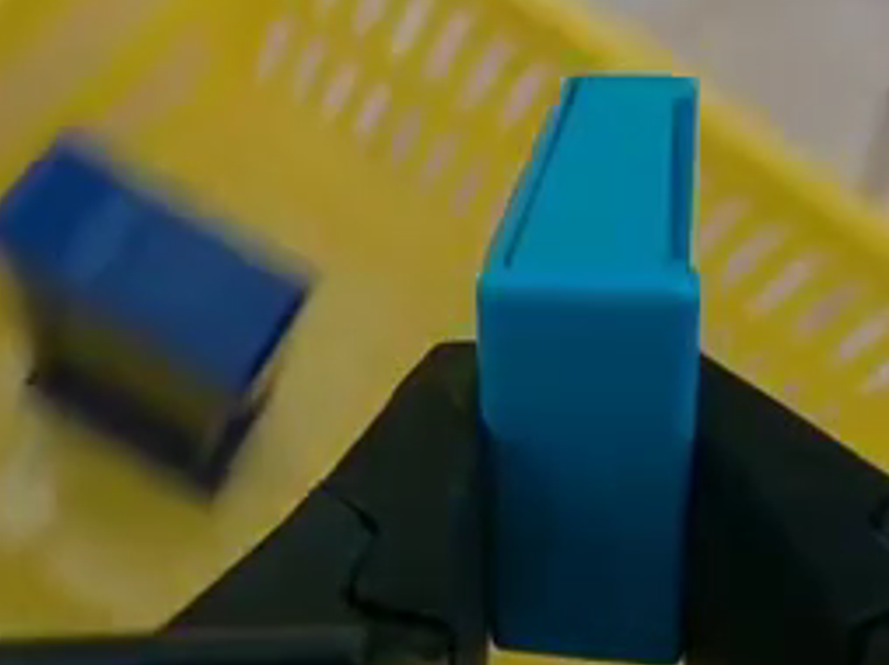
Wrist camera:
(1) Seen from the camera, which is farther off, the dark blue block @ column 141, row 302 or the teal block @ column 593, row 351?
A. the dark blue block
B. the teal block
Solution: A.
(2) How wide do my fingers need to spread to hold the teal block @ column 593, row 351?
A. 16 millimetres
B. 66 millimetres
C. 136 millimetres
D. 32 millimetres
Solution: A.
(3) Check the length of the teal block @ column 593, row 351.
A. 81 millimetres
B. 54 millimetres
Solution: B.
